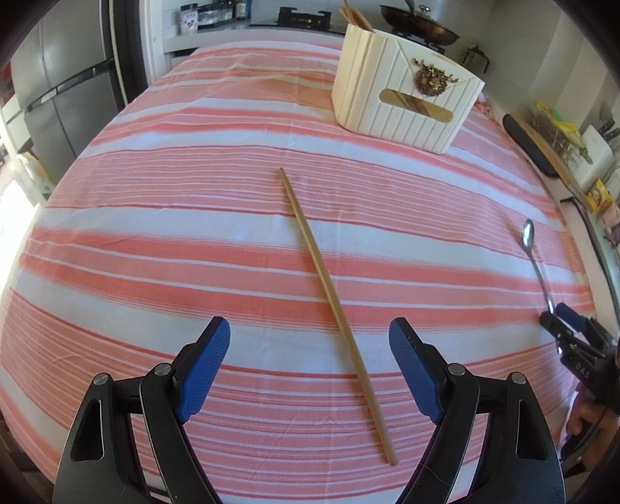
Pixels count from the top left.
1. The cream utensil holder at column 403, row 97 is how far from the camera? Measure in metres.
0.199 metres
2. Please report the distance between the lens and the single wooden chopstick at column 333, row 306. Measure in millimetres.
143 millimetres
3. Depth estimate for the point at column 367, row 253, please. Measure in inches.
6.6 inches
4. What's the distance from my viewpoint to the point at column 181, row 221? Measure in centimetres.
15.8 centimetres
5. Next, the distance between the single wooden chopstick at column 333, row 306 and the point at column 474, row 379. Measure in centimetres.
9.3 centimetres
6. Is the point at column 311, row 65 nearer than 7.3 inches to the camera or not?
no
